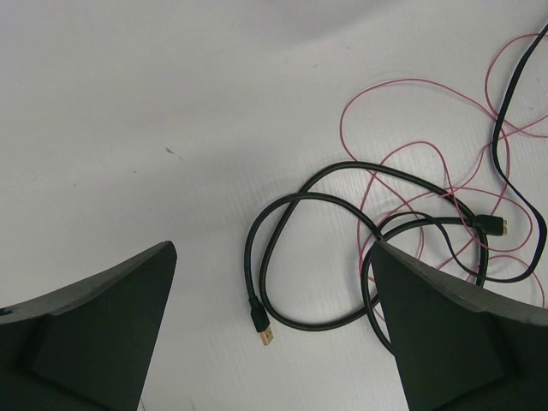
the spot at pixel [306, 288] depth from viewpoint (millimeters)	276
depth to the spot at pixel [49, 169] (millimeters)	272
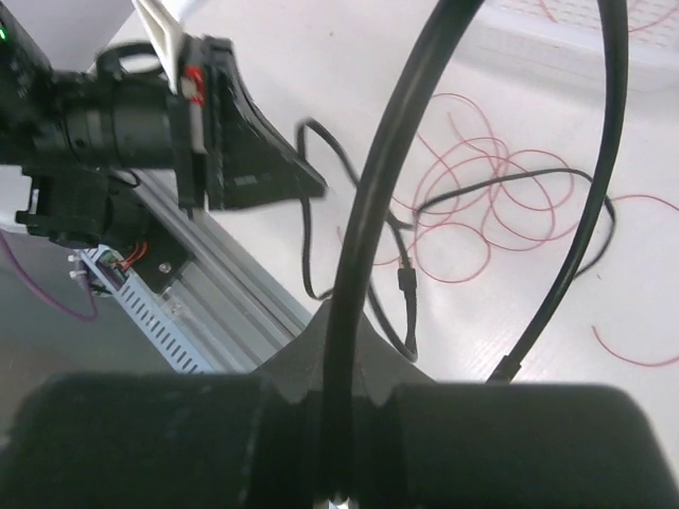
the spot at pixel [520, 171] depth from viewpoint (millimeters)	434
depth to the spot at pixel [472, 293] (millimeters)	428
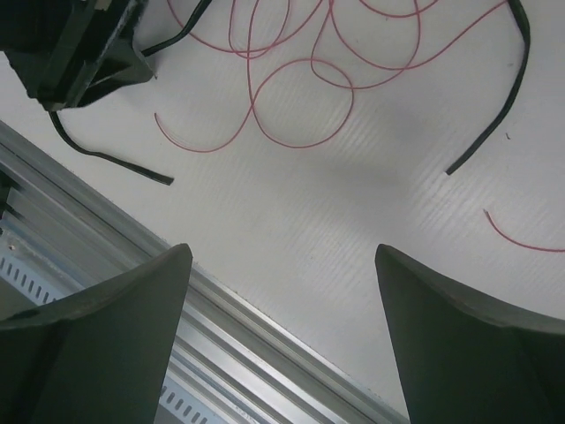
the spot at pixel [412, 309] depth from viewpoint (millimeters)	110
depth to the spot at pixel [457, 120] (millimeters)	235
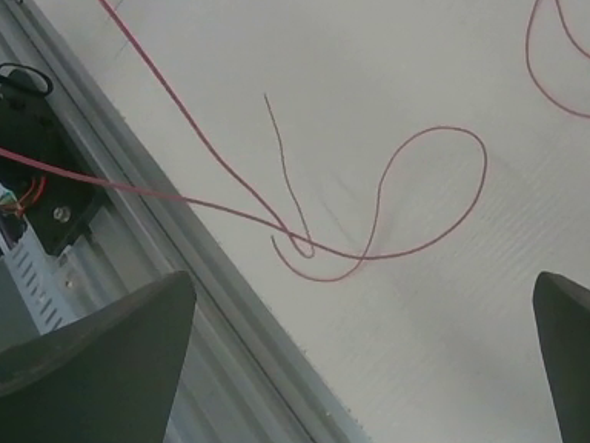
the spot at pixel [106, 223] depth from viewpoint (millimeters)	488
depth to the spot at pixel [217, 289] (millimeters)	410
